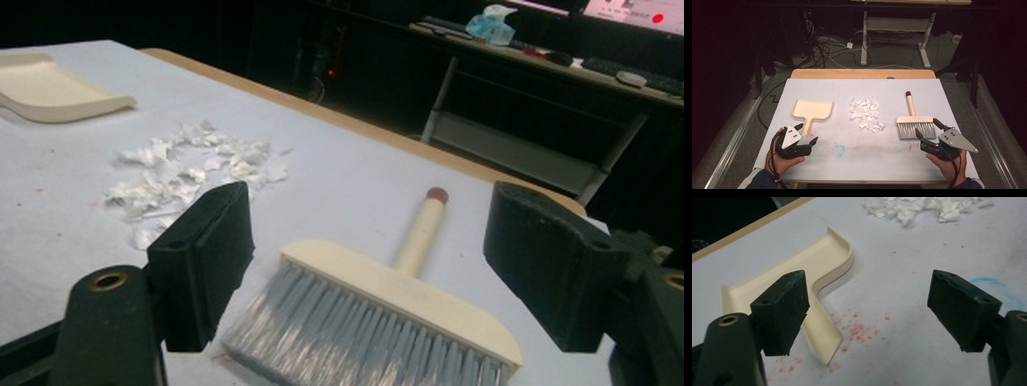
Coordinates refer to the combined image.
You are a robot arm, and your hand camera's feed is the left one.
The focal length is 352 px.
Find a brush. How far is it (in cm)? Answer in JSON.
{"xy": [388, 309], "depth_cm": 23.1}
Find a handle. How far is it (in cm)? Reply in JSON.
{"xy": [420, 230], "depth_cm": 31.1}
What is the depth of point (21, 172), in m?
0.280
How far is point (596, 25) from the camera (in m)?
1.203
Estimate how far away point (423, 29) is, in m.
1.138
